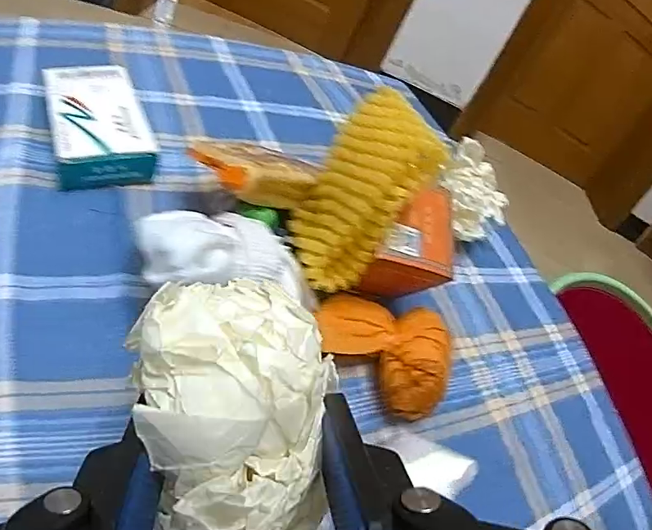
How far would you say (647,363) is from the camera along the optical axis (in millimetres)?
452

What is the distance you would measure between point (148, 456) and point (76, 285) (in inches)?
4.73

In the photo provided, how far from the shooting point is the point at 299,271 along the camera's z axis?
8.14 inches

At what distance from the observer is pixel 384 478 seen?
8.7 centimetres

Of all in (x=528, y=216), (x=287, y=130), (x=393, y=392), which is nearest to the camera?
(x=393, y=392)

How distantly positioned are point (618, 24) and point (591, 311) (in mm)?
1878

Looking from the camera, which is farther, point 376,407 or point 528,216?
point 528,216

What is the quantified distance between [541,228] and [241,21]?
141.3 cm

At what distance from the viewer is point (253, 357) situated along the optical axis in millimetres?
101

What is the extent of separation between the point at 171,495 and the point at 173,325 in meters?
0.036

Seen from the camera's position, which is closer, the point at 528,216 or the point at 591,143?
the point at 528,216

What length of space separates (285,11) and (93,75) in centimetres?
182.1

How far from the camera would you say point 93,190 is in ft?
0.730

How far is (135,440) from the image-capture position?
0.091 metres

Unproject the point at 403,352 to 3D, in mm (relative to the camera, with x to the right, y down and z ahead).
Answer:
(33, 36, 205)

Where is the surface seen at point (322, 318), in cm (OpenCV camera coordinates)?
(-0.1, 2.3, 21.2)

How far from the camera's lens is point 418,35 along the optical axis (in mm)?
1617

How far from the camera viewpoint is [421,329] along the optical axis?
0.707 feet

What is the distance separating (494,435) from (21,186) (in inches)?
10.12

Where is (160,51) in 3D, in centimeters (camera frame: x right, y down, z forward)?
(-11.9, -16.2, 33.8)

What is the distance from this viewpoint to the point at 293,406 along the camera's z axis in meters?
0.101

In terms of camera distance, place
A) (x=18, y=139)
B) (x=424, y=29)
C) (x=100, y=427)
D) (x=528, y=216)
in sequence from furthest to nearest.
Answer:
1. (x=528, y=216)
2. (x=424, y=29)
3. (x=18, y=139)
4. (x=100, y=427)
